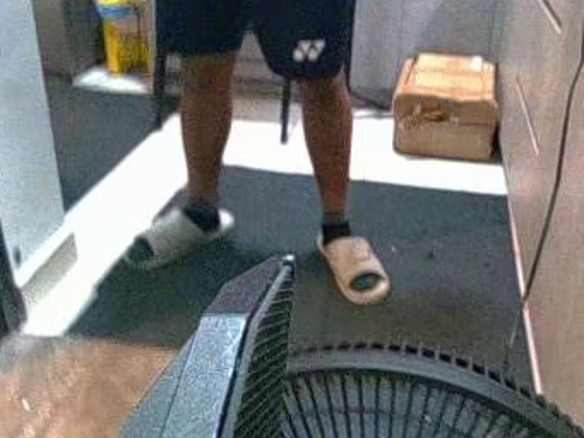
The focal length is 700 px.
Q: Find the depth of point 137,435. I need it in inches.
A: 3.1 inches
Q: Range to point 259,375 in inches?
A: 3.5 inches
Q: Assess if point 45,332 is at a larger distance from the camera than point 429,396.
A: Yes
